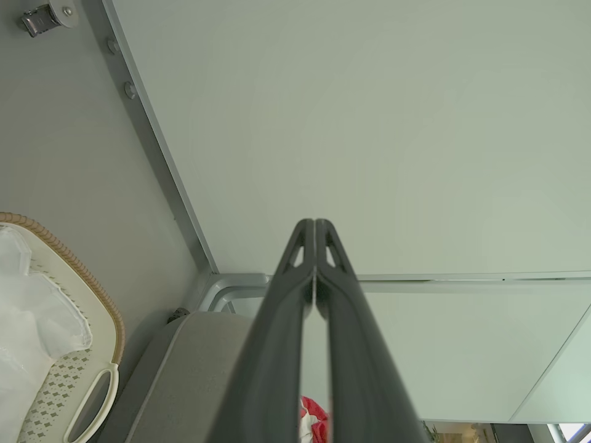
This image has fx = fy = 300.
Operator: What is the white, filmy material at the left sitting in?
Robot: a cream basket
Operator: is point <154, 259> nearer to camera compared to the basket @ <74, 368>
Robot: No
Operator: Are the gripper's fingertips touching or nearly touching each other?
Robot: Yes, the two tips meet in the middle.
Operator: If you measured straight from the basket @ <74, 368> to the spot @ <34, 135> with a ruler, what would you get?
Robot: 37.2 centimeters
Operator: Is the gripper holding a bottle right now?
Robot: No, no bottle there.
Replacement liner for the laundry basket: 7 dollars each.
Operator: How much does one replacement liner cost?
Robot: One replacement liner costs 7 dollars.
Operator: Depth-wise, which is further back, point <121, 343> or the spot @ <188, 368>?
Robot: The spot @ <188, 368>
